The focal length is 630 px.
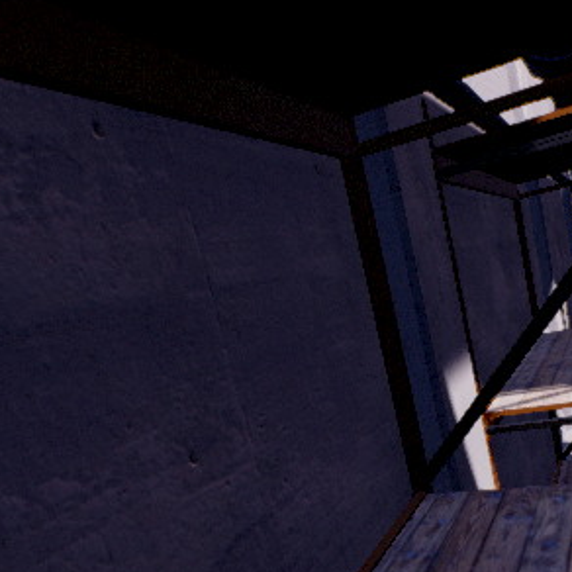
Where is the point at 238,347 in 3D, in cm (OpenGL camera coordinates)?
(-17, -25, -245)

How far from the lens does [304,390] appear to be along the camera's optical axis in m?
2.81

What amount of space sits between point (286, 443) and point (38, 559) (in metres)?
1.22

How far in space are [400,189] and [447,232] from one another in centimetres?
130

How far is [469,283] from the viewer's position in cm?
599

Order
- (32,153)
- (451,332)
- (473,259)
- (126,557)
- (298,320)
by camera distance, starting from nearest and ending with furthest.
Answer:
(126,557) < (32,153) < (298,320) < (451,332) < (473,259)

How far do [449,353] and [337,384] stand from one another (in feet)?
4.58

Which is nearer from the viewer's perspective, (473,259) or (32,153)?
(32,153)

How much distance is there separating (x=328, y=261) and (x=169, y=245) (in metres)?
1.22

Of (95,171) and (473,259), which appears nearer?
(95,171)

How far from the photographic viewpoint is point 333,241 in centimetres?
343

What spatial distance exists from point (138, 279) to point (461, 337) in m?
3.06

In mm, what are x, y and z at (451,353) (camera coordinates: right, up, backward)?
(1160, -471, -4247)

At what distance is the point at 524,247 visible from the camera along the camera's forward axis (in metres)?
8.99

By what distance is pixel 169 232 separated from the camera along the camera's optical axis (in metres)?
2.28

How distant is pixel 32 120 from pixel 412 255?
2489 millimetres

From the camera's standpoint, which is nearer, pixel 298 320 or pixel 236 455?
pixel 236 455

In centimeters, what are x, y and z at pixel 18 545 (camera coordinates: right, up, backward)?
(-63, -62, -150)

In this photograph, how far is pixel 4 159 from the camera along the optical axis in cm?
179

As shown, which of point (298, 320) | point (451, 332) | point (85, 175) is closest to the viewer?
point (85, 175)

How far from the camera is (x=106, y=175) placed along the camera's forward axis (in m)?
2.09

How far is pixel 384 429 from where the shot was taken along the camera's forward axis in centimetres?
350

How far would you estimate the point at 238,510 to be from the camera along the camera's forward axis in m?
2.21
